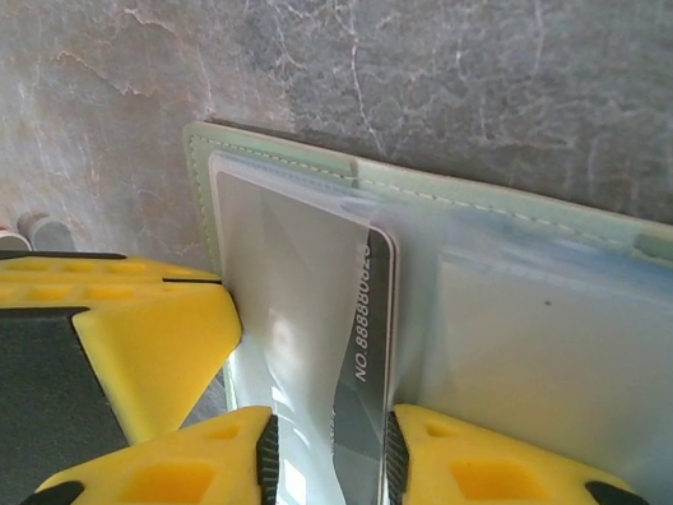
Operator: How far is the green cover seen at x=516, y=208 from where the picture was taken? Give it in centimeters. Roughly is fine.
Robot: 7 cm
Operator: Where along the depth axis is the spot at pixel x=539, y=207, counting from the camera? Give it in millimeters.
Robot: 66 mm
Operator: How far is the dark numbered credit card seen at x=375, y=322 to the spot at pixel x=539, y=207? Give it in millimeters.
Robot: 37 mm
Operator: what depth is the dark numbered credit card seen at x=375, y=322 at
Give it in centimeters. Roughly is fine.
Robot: 9 cm
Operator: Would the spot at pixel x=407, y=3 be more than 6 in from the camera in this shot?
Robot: Nope
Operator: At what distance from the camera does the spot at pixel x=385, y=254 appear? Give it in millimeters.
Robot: 85 mm
